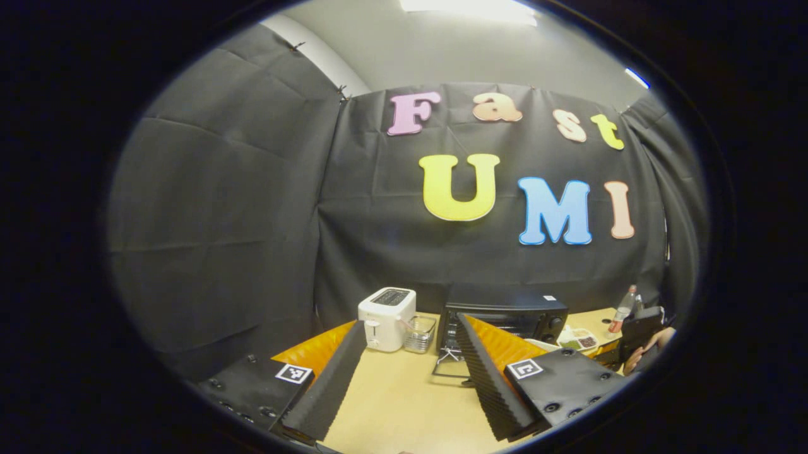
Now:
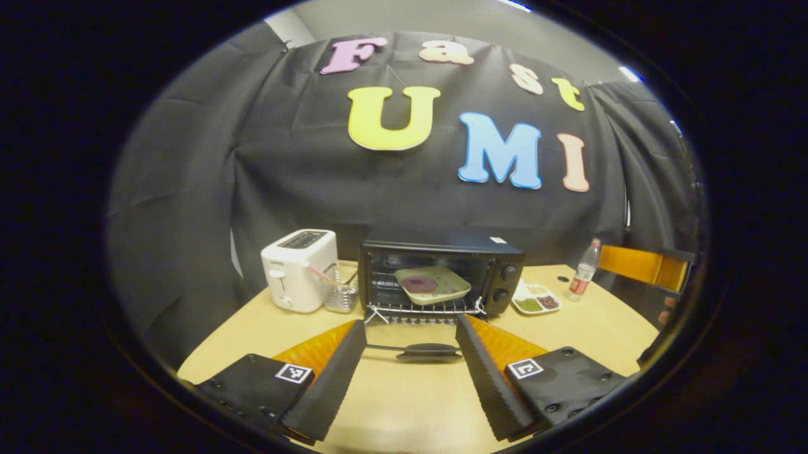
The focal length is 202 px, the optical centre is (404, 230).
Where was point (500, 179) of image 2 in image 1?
[555, 239]
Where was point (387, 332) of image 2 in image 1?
[455, 367]
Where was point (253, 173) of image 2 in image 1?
[337, 230]
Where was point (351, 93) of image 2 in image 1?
[421, 161]
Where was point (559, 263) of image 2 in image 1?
[605, 307]
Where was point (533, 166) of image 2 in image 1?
[584, 222]
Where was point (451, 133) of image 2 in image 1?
[511, 199]
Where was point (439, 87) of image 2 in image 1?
[497, 151]
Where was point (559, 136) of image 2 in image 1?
[606, 186]
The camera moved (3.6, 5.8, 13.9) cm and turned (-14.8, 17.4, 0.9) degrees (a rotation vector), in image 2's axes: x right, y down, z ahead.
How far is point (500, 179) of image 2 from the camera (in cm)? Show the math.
Same point in image 1: (555, 239)
Lens distortion: too large to triangulate
Depth ≈ 69.8 cm
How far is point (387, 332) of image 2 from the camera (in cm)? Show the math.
Same point in image 1: (455, 367)
Lens distortion: too large to triangulate
Depth ≈ 38.8 cm
